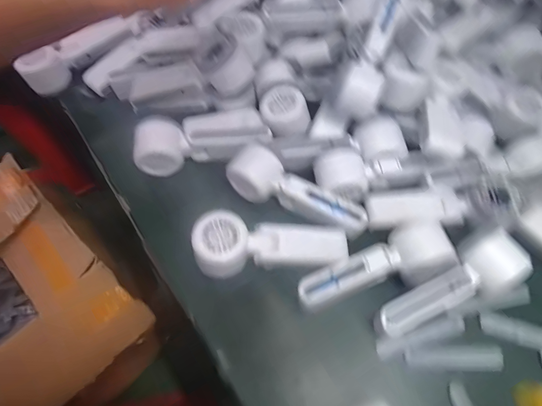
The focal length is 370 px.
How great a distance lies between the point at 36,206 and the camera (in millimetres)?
666

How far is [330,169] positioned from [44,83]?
42.0 centimetres

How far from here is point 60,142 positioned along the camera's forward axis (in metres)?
1.043

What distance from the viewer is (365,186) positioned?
1.393 ft

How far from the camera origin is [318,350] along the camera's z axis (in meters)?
0.376

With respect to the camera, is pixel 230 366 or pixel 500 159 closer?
pixel 230 366

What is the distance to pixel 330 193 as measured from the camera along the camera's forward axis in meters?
0.411

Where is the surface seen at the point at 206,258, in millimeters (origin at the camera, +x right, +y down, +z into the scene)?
(-64, 55, 369)

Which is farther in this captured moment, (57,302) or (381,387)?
(57,302)

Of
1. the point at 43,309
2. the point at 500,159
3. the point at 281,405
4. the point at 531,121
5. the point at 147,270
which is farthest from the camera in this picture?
the point at 147,270

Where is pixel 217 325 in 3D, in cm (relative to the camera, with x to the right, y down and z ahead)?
(-5.4, 12.4, 37.3)

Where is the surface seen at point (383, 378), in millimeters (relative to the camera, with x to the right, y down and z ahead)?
(112, 174, 367)

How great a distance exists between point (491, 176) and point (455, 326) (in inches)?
6.80

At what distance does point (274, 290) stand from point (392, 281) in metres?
0.121

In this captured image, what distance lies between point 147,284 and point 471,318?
102.8cm

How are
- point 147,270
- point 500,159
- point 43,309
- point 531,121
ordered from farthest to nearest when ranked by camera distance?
point 147,270, point 43,309, point 531,121, point 500,159

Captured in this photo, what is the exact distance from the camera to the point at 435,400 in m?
0.353

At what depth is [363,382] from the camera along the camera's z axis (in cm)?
36.8

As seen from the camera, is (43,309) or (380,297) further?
(43,309)

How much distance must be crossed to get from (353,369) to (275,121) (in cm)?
29.6

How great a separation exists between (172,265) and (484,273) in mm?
395

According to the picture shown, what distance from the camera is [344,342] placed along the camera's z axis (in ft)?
1.234

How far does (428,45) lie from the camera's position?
411 millimetres
